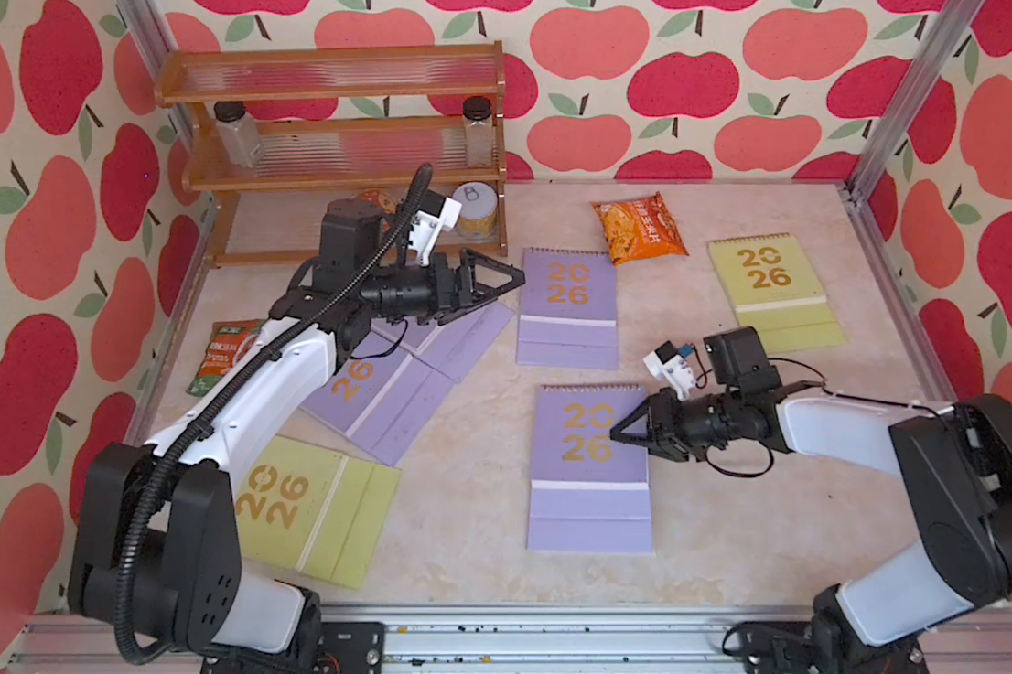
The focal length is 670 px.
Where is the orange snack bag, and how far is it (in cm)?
(637, 229), 110.7 cm
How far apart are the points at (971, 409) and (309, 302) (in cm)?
55.9
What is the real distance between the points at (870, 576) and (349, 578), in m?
0.570
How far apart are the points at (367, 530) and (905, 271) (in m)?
0.966
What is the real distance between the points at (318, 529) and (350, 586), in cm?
8.0
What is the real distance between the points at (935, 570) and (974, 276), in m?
0.621
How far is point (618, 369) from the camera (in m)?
0.996
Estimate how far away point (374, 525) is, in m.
0.849
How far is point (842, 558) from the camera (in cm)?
82.6
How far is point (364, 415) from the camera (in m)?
0.936
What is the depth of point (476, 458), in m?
0.907
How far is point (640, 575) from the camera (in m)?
0.815
